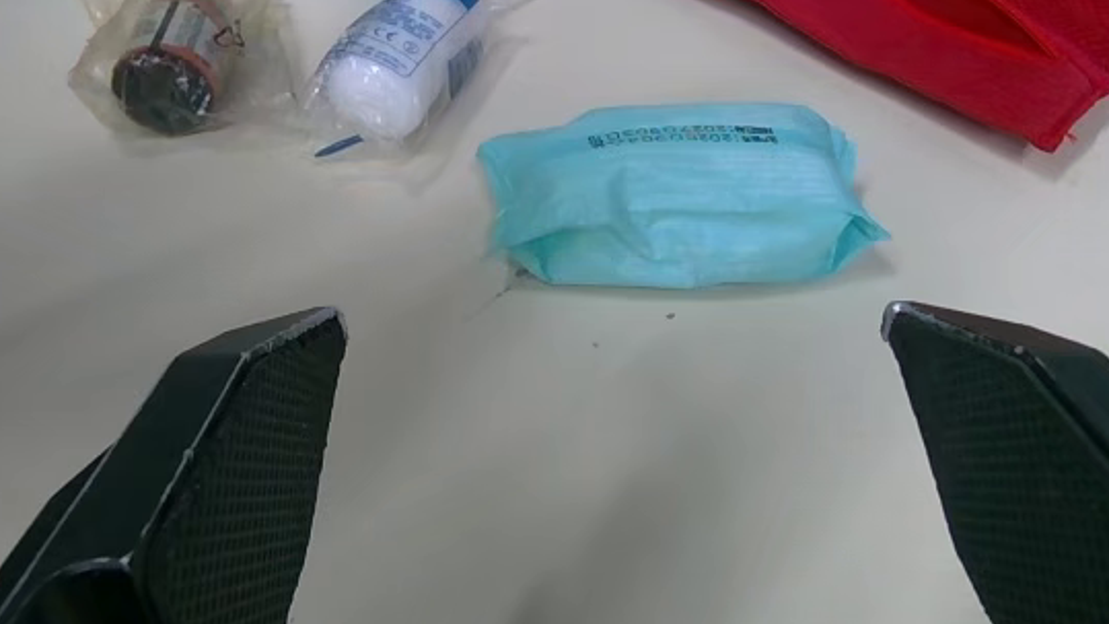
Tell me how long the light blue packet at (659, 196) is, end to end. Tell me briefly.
I'd say 9.5 centimetres.
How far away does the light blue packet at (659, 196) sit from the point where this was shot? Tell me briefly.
About 21.2 centimetres.
